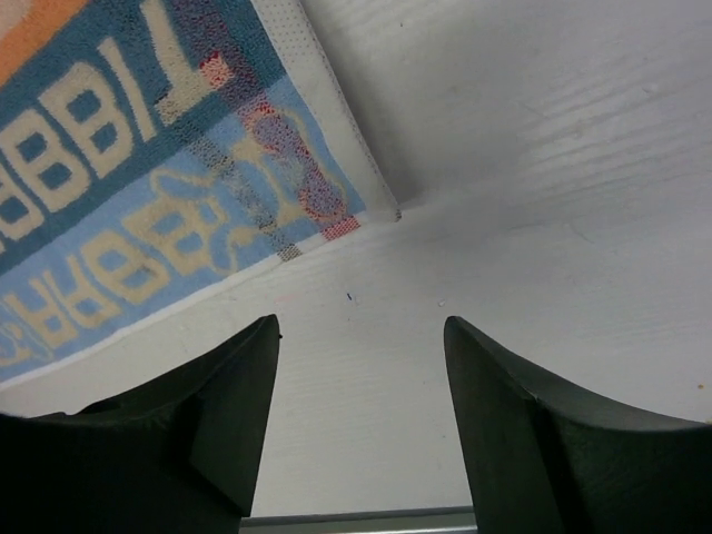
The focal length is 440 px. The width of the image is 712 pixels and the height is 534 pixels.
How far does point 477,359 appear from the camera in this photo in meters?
0.106

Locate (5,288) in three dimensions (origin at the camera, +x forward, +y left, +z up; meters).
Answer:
(0.254, 0.211, -0.009)

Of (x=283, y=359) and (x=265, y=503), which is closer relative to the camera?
(x=283, y=359)

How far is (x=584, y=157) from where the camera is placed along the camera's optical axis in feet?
0.502

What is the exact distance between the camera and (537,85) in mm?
145

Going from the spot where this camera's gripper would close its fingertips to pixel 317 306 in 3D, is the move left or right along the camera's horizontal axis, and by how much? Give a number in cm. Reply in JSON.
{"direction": "left", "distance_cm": 2.1}

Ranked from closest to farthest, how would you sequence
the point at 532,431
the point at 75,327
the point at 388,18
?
the point at 532,431 < the point at 388,18 < the point at 75,327

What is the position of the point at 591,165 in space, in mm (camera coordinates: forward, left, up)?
(154, -80, 39)

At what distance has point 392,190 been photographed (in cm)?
17.4

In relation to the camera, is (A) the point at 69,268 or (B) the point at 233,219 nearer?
(B) the point at 233,219

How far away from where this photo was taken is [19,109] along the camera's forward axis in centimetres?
19.1

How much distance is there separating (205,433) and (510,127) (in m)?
0.136

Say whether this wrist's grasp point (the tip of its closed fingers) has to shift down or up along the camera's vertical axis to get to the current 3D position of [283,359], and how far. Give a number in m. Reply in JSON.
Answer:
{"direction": "down", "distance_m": 0.028}

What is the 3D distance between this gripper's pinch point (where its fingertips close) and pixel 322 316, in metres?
0.069

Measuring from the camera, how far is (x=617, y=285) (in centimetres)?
17.5

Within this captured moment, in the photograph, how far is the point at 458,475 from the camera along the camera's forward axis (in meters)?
0.254

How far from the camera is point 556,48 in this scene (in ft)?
0.454

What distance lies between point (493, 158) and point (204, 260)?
0.140 meters

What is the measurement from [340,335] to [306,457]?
106 mm

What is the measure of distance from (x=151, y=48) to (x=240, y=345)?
127mm

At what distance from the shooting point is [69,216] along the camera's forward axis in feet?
0.706

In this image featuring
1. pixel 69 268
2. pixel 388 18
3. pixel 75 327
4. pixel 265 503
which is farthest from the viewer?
pixel 265 503

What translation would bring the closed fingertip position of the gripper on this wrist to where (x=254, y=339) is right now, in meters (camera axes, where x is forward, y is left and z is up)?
(-0.033, 0.028, 0.000)

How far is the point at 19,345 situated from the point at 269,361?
24.4cm

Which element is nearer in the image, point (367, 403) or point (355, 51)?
point (355, 51)

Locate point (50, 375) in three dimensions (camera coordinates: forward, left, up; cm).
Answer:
(29.0, 21.1, -6.8)

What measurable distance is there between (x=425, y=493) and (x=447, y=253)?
169 millimetres
